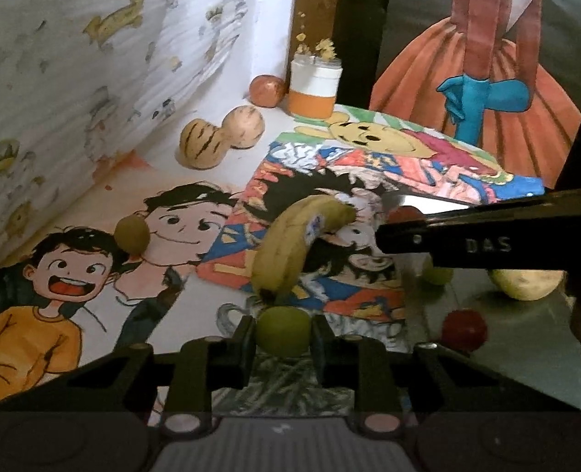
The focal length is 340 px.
The spot at pixel (77, 313) is at a depth of 174 millimeters.
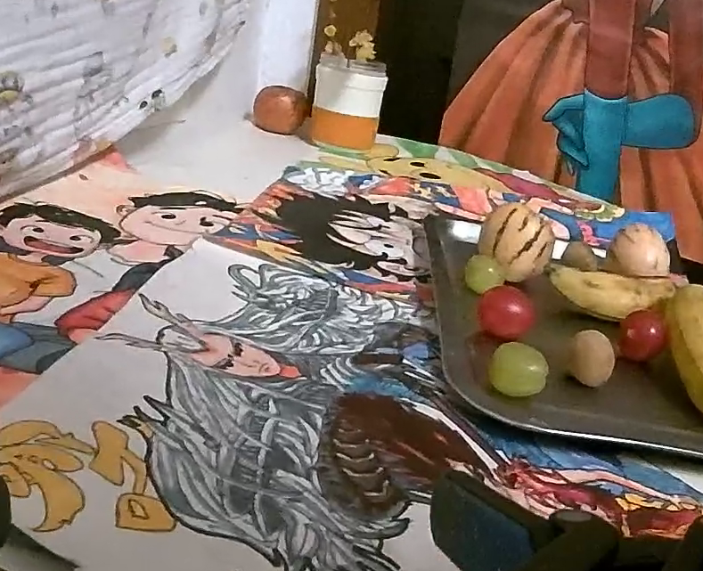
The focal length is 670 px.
The spot at pixel (102, 282) is at a depth of 319 millimeters.
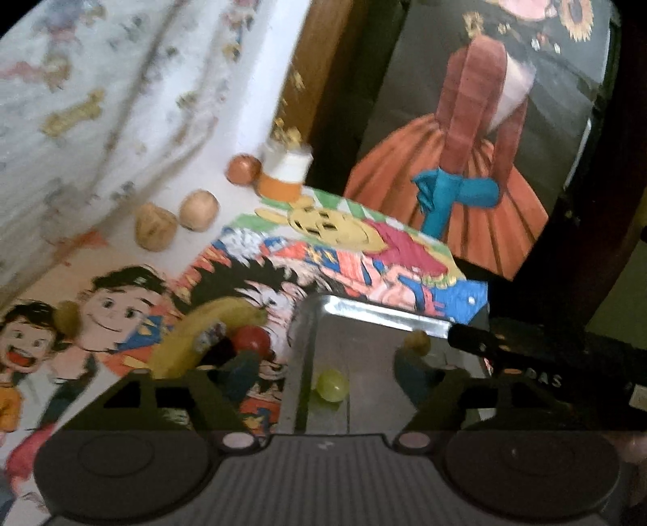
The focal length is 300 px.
The spot at pixel (142, 253) is at a depth of 293 millimeters.
